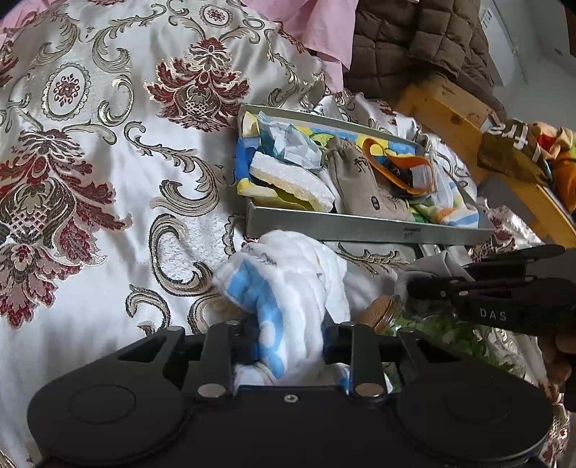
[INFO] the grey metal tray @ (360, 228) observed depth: 24.6 cm
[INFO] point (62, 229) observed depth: 13.0 cm
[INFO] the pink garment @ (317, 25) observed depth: 47.5 cm
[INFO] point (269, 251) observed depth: 14.2 cm
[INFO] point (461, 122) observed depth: 47.8 cm
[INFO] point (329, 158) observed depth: 31.2 cm
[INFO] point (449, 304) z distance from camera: 18.0 cm
